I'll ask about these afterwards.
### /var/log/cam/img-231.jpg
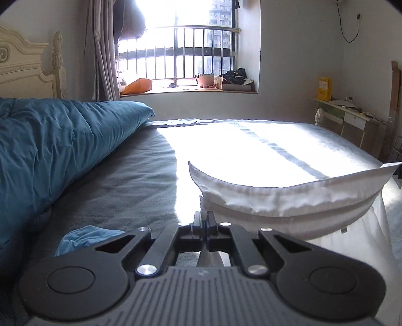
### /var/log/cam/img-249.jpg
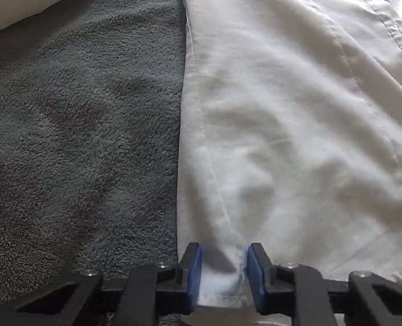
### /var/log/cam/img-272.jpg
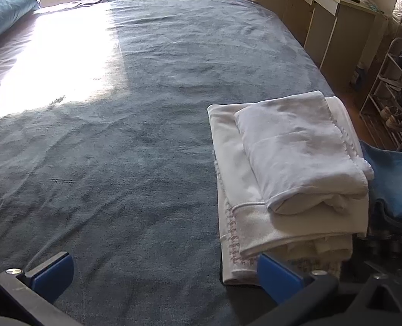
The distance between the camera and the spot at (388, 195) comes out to 463 millimeters.
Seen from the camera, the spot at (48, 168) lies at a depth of 596 millimeters.
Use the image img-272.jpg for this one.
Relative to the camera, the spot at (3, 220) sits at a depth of 500 millimeters.
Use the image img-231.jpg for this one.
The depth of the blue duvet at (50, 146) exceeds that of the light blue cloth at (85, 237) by 54 millimeters.
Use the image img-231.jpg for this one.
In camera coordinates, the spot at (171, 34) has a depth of 1814 millimeters.
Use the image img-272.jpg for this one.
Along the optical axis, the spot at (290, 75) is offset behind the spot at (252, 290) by 446 millimeters.
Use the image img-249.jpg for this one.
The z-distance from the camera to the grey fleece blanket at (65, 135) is 179 millimeters.
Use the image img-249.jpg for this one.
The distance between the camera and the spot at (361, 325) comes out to 68 millimeters.
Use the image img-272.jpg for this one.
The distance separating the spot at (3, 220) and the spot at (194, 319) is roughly 453 millimeters.
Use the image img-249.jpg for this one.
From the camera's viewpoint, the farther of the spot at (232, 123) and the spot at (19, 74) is the spot at (19, 74).
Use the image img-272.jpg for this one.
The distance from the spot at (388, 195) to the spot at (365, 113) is 1271 millimeters.
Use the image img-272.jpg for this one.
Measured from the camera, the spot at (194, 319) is 423 millimeters away.
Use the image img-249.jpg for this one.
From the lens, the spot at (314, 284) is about 85 millimeters away.
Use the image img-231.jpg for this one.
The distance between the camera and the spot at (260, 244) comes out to 83 millimeters.
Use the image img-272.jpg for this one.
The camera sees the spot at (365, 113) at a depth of 1501 millimeters.
